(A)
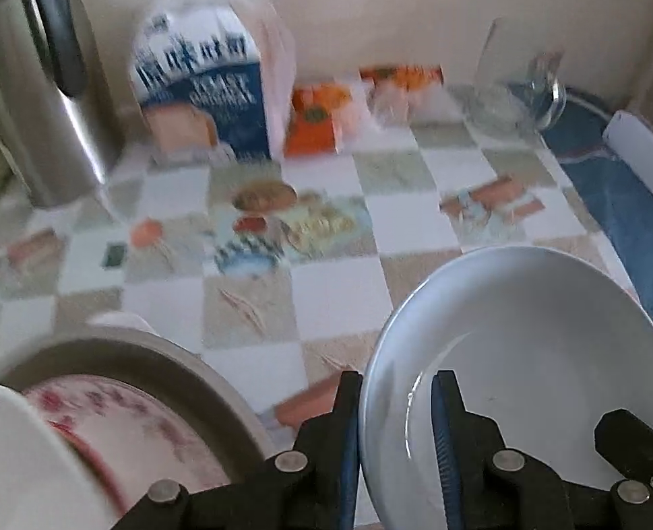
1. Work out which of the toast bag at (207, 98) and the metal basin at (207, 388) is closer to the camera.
the metal basin
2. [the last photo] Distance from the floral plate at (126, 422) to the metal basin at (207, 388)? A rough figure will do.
6 centimeters
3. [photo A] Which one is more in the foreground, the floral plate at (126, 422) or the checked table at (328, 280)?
the floral plate
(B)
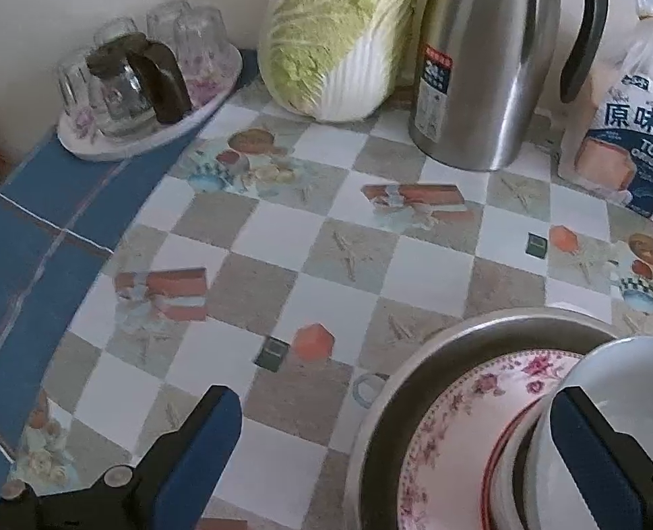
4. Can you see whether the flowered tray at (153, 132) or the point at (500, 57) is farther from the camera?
the flowered tray at (153, 132)
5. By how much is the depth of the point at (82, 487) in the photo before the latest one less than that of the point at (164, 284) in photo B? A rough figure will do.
15 centimeters
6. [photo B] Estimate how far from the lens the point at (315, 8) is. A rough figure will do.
30 centimeters
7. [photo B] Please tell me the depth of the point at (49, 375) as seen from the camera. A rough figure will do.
29 centimeters
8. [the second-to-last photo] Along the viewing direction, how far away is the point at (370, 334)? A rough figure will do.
27 centimeters
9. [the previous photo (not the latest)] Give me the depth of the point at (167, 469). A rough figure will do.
18 centimeters
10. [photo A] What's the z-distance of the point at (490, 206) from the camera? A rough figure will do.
34 centimeters
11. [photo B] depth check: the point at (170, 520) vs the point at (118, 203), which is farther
the point at (118, 203)
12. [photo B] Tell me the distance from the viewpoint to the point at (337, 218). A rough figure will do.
36 centimeters
